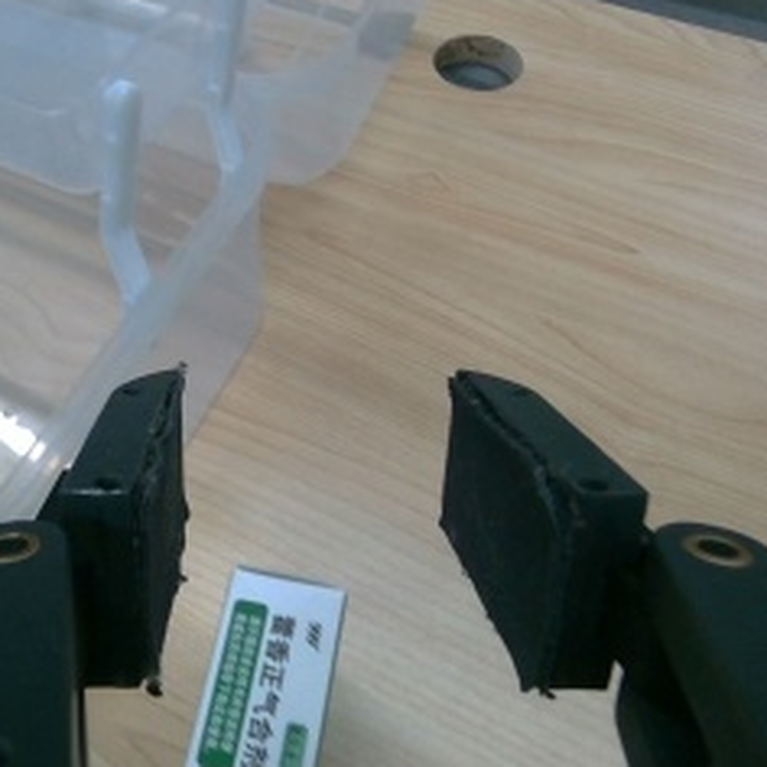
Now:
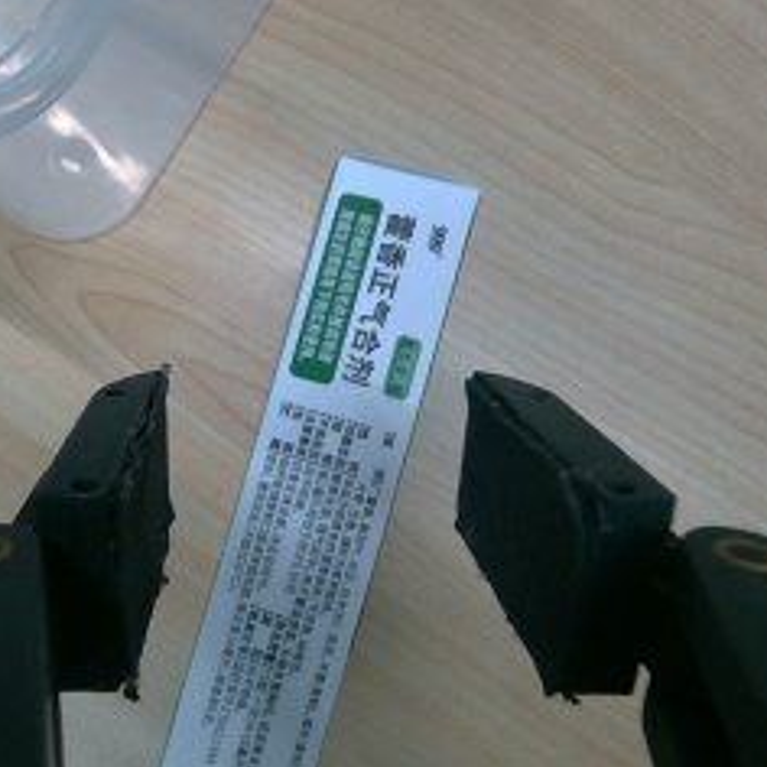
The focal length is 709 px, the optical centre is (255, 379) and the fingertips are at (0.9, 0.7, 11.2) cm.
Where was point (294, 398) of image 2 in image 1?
out of view
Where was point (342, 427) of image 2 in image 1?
out of view
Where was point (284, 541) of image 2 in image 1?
out of view
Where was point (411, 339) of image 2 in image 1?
[298, 726]
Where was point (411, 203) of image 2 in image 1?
[291, 605]
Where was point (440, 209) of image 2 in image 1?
[315, 609]
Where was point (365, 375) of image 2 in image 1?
[260, 762]
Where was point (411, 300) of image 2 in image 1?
[295, 690]
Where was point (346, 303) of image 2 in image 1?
[242, 696]
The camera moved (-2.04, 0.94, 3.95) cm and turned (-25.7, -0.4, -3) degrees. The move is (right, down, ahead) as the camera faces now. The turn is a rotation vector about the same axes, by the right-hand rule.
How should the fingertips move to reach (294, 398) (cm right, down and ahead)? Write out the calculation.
In image 1: out of view, so can't triangulate
Depth by eye ≈ 13.2 cm
Right of the camera = (x − centre x) × depth ÷ focal length = (294 − 255) × 13.2 ÷ 709 = 0.7 cm
Down from the camera = (y − centre y) × depth ÷ focal length = (398 − 379) × 13.2 ÷ 709 = 0.4 cm
Offset = (right, down, depth) − fingertips = (0.7, 0.4, 13.2) − (0.9, 0.7, 11.2) = (-0.2, -0.3, 2.0) cm
Would closing now pinch that exact spot? no
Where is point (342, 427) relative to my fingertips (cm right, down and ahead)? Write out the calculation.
In image 1: out of view, so can't triangulate
Depth by eye ≈ 13.1 cm
Right of the camera = (x − centre x) × depth ÷ focal length = (342 − 255) × 13.1 ÷ 709 = 1.6 cm
Down from the camera = (y − centre y) × depth ÷ focal length = (427 − 379) × 13.1 ÷ 709 = 0.9 cm
Offset = (right, down, depth) − fingertips = (1.6, 0.9, 13.1) − (0.9, 0.7, 11.2) = (0.7, 0.2, 1.9) cm
Would closing now pinch that exact spot? no
